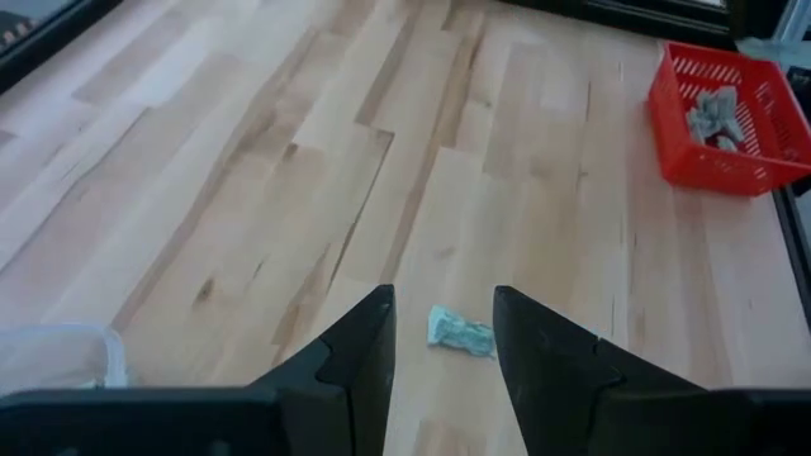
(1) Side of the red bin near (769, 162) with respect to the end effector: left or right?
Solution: right
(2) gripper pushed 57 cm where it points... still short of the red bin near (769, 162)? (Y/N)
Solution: N
